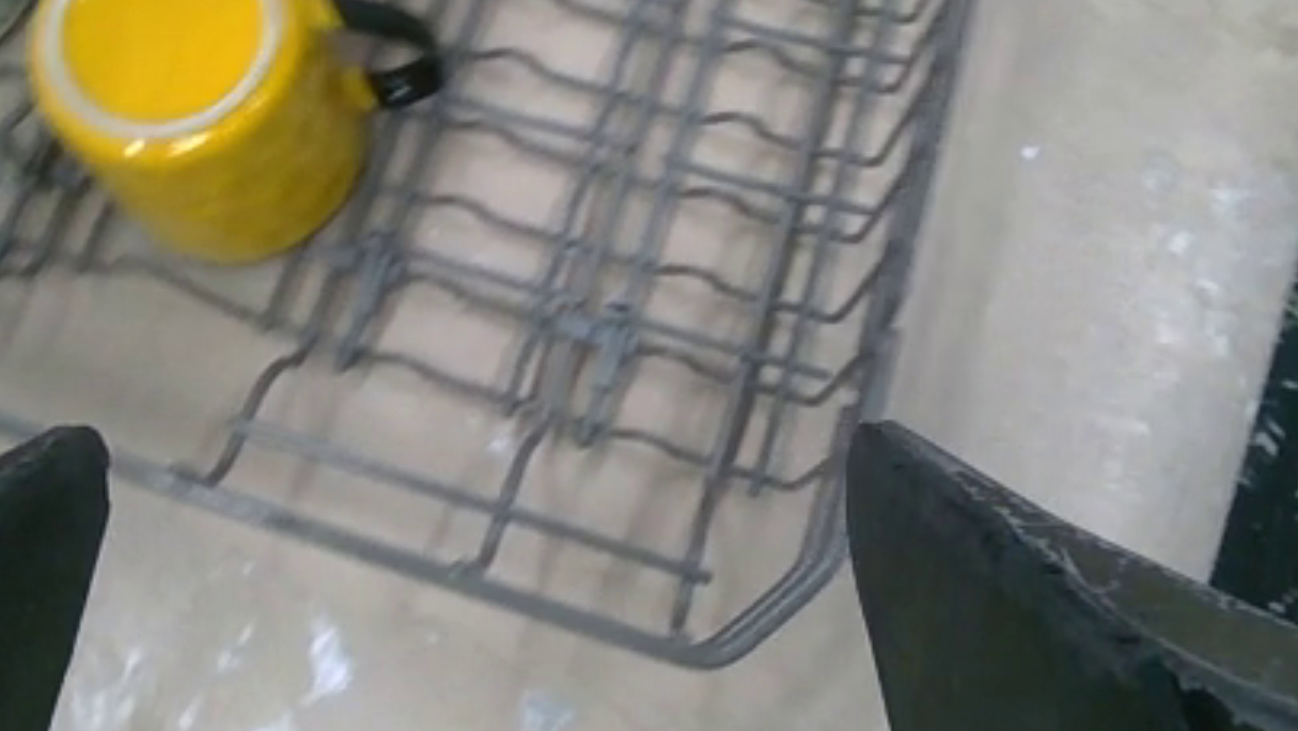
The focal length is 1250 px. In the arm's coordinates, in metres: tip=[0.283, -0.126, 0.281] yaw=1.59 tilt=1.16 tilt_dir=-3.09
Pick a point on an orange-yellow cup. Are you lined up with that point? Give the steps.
Orange-yellow cup: at (193, 81)
Going straight down, the gripper lands at: (566, 599)
Offset right in the picture ~ -0.099 m
Offset up in the picture ~ 0.137 m
Picture right, in the arm's axes = (cos(yaw), sin(yaw)) = (cos(1.59), sin(1.59)) = (-0.019, 1.000)
Picture up, in the arm's axes = (-sin(yaw), cos(yaw)) = (-1.000, -0.019)
Move = offset right * picture right + offset up * picture up = -0.099 * (-0.019, 1.000) + 0.137 * (-1.000, -0.019) = (-0.135, -0.102) m
New position = tip + move = (0.283, -0.126) + (-0.135, -0.102) = (0.148, -0.228) m
Length of the move = sqrt((-0.135)**2 + (-0.102)**2) = 0.169 m
Lined up (within 0.02 m)? 0.169 >= 0.02, so no
